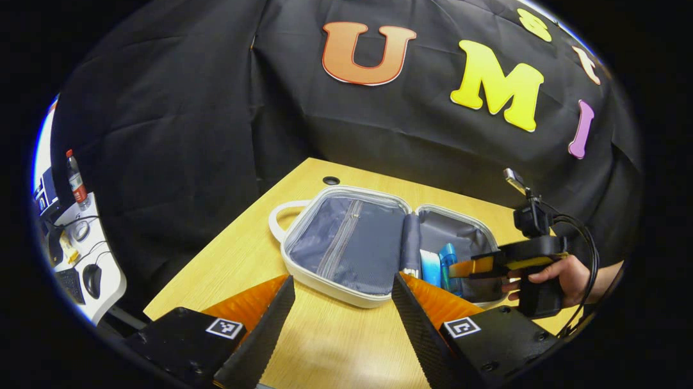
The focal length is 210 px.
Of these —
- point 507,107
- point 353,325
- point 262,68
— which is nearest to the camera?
point 353,325

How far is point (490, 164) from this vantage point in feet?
1.870

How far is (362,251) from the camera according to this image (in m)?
0.320

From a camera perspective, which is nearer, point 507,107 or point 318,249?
point 318,249

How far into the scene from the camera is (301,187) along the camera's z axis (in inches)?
21.08

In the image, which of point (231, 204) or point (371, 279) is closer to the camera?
point (371, 279)

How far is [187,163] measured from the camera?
1.718 ft

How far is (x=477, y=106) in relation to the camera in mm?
486

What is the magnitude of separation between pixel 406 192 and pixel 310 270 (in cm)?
44.0

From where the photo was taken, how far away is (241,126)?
60.2 cm

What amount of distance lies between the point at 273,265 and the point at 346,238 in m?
0.136

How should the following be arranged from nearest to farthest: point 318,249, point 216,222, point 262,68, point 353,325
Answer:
point 353,325, point 318,249, point 262,68, point 216,222

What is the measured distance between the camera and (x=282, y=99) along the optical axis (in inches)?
23.74

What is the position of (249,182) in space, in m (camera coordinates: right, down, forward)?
(-0.377, -0.055, 0.726)

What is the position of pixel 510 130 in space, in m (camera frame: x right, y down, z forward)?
(0.554, -0.243, 0.485)

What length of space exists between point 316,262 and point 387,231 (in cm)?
15.1

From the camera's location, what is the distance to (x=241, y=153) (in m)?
0.651

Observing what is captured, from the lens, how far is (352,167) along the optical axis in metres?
0.705

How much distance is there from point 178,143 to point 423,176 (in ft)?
2.751

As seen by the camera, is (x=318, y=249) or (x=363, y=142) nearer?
(x=318, y=249)

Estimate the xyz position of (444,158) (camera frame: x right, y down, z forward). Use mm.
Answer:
(327, -134, 610)

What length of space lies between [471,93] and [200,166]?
92.9 centimetres

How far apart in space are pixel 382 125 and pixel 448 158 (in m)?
0.254
